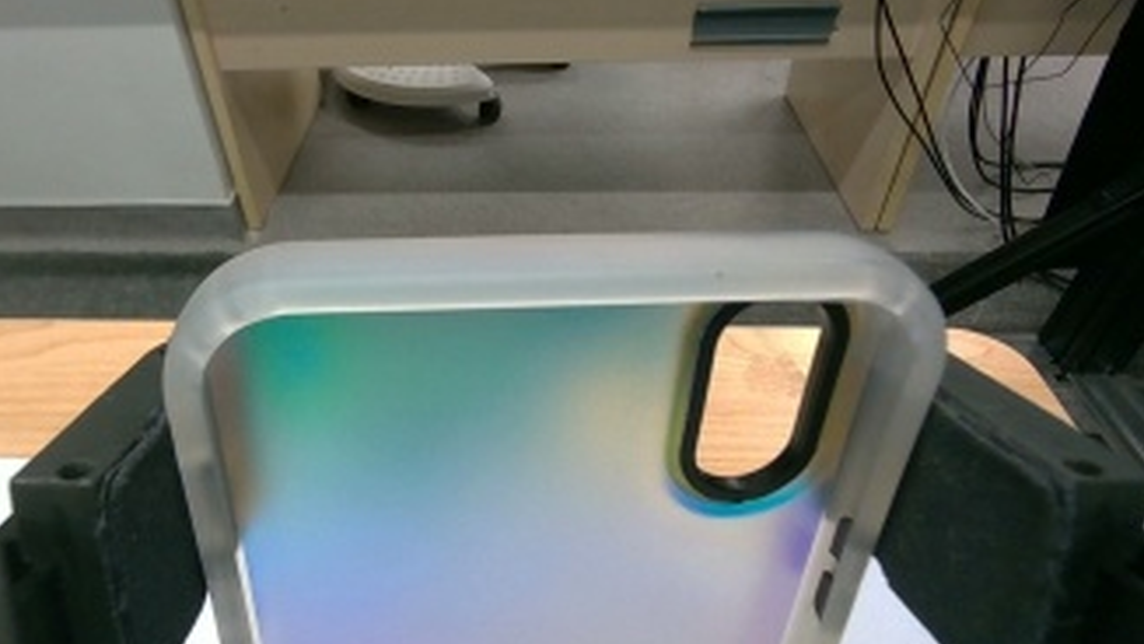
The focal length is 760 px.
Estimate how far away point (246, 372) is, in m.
0.067
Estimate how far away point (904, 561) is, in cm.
8.2
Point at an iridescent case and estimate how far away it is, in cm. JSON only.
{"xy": [491, 575], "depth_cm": 8.3}
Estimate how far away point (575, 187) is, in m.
1.565
